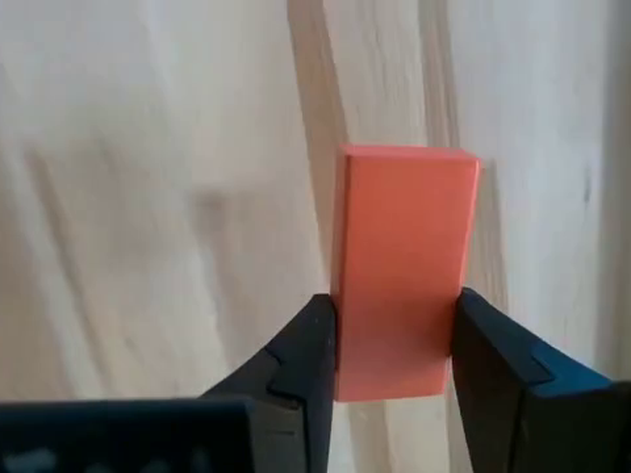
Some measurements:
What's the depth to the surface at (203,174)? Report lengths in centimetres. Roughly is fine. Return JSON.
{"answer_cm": 15}
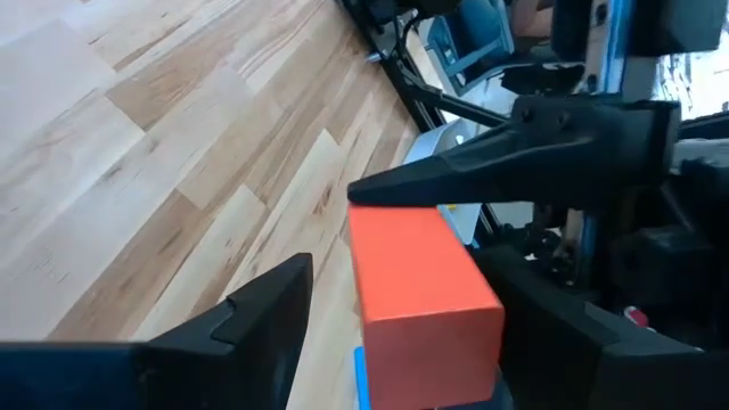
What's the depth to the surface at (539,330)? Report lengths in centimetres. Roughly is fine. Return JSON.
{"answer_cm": 8}
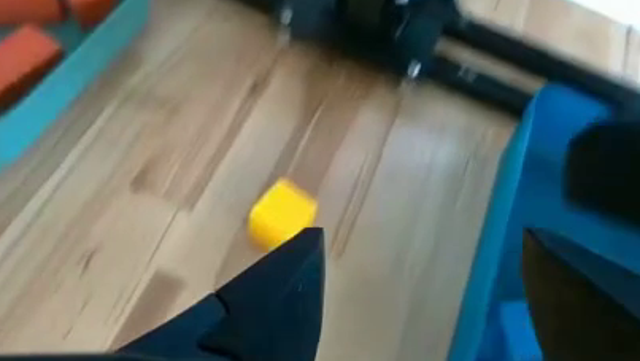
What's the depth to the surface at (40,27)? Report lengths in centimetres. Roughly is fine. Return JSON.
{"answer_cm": 38}
